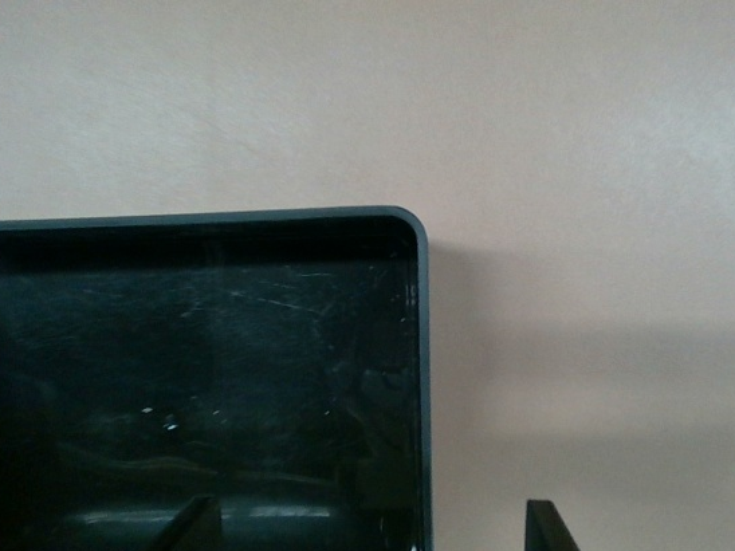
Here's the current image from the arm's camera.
1. Along the approach axis only, how far from the fingertips to the box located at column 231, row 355?
0.150 m
2. am I lined up on the box to within 0.044 m
Write 1 for yes and 0 for no.
0
